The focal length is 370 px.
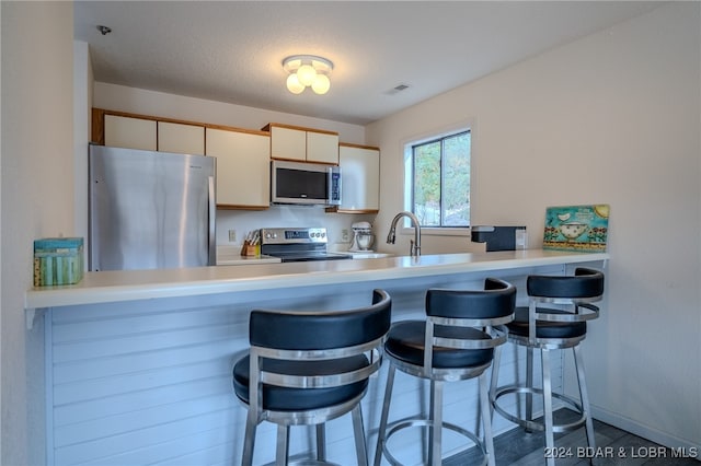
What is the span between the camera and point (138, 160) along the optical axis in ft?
8.57

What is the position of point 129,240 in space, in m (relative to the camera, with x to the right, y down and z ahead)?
(-1.54, 0.05, 2.56)

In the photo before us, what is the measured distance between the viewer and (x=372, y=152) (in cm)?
418

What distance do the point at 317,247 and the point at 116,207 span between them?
6.45 ft

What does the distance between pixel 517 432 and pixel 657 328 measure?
0.97 meters

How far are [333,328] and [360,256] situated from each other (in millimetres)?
2746

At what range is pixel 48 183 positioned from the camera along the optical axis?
3.71 ft

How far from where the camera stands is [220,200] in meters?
3.34

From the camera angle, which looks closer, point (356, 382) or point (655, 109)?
point (356, 382)

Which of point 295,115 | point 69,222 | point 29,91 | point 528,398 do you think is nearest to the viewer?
point 29,91

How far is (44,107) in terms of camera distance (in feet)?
3.45

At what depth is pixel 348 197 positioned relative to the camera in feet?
13.2

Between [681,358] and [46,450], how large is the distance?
2801 millimetres

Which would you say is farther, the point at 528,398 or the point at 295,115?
the point at 295,115

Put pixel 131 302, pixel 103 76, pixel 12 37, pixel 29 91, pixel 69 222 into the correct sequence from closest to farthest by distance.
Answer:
pixel 12 37 < pixel 29 91 < pixel 131 302 < pixel 69 222 < pixel 103 76

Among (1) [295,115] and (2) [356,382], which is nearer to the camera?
(2) [356,382]

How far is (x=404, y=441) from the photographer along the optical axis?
1.79 metres

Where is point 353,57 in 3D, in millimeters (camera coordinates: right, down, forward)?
(20, -1254, 2611)

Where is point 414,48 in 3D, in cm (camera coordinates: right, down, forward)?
(44, -125, 249)

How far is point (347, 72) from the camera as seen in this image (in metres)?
2.88

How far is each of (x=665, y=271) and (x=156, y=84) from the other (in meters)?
3.88

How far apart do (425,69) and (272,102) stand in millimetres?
1546

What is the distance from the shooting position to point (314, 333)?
96cm
